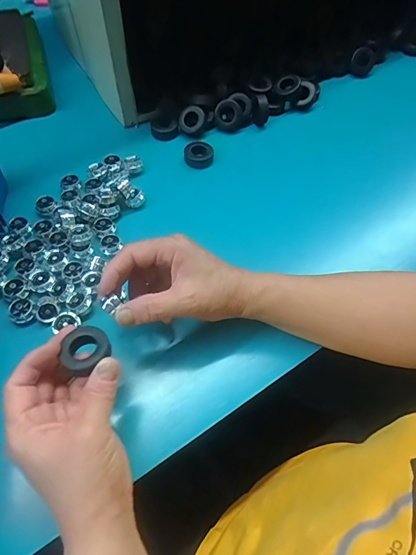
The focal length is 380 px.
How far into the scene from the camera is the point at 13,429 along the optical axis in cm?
25.1

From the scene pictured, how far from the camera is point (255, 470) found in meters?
0.527

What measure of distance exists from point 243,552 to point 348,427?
218 mm

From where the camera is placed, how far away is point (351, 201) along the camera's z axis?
43.35 inches

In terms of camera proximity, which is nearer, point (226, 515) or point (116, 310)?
point (116, 310)

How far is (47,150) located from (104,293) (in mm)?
414

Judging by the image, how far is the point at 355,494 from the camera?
0.762 ft

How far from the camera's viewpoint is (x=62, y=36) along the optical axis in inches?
27.56

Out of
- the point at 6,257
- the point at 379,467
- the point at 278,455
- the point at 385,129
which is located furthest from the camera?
the point at 385,129

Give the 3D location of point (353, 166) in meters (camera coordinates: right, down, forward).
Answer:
(0.370, -0.283, 0.968)

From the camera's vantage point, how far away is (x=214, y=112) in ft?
1.782

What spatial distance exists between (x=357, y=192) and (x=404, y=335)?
2.808 feet

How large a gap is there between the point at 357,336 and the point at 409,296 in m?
0.054

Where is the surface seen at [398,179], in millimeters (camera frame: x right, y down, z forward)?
(541, -279, 1076)

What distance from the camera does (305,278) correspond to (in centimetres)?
34.0

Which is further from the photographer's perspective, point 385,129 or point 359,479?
point 385,129

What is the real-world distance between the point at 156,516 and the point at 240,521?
0.197 meters

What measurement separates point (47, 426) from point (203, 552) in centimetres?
26.6

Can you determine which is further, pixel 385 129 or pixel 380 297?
pixel 385 129

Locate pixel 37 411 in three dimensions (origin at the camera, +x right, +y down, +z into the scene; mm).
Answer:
(-119, 94, 265)

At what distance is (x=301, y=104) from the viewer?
57.7 centimetres

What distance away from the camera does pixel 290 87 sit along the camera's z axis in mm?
586

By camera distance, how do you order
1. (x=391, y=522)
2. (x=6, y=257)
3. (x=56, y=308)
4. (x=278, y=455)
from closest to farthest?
(x=391, y=522), (x=56, y=308), (x=6, y=257), (x=278, y=455)
